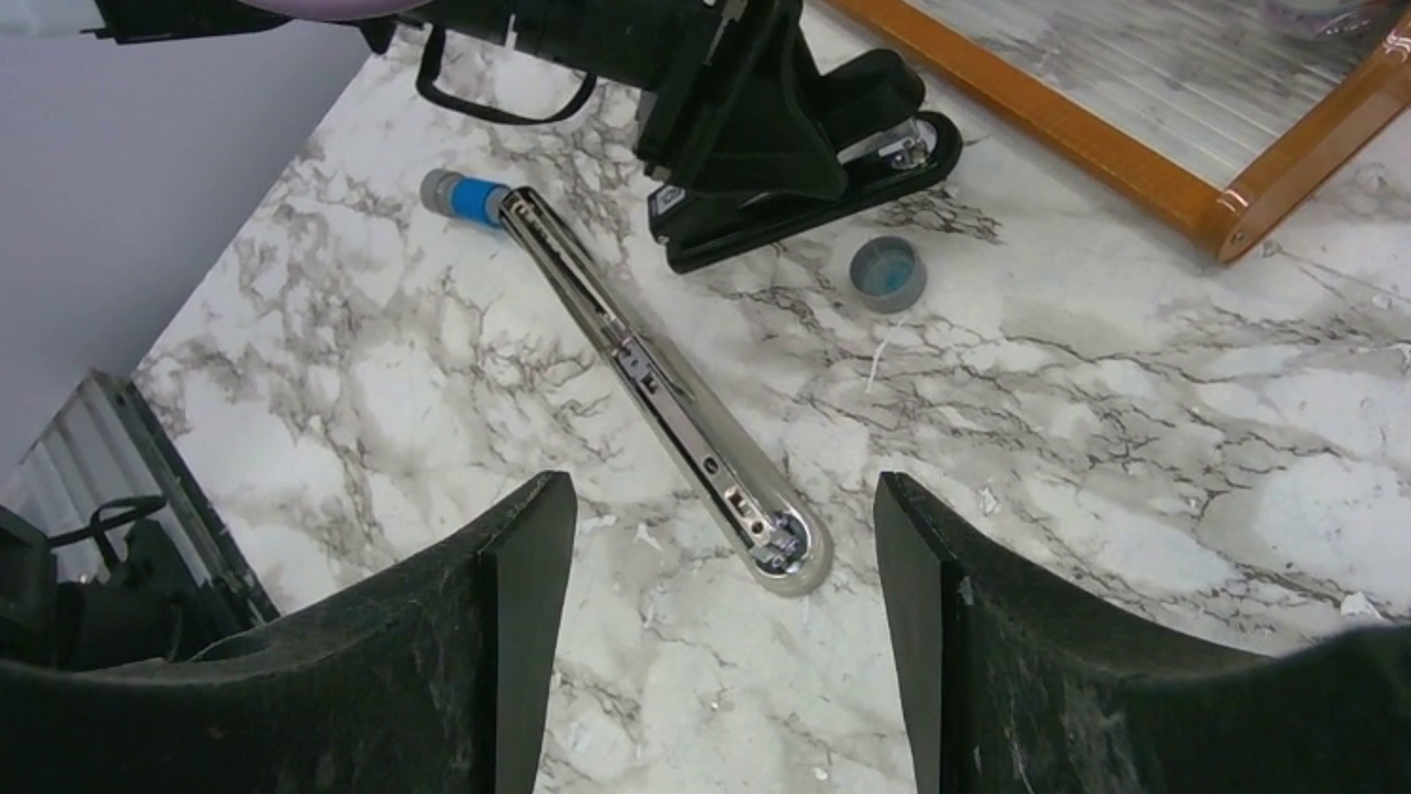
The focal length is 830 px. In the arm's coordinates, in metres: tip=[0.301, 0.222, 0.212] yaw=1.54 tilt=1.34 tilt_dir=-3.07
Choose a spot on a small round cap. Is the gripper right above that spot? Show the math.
Small round cap: pixel (889, 270)
Where the gripper would land: (957, 638)
Offset right in the image ≈ -0.010 m
Offset up in the image ≈ 0.159 m
Image right, in the arm's axes = (cos(yaw), sin(yaw)) = (cos(1.54), sin(1.54)) = (0.031, 1.000)
Image up, in the arm's axes = (-sin(yaw), cos(yaw)) = (-1.000, 0.031)
Move = offset right × image right + offset up × image up = -0.010 × (0.031, 1.000) + 0.159 × (-1.000, 0.031) = (-0.159, -0.005) m
Target = tip + move = (0.301, 0.222) + (-0.159, -0.005) = (0.142, 0.217) m
Distance to move = √((-0.159)² + (-0.005)²) = 0.159 m
Lined up (within 0.02 m)? 0.159 ≥ 0.02, so no
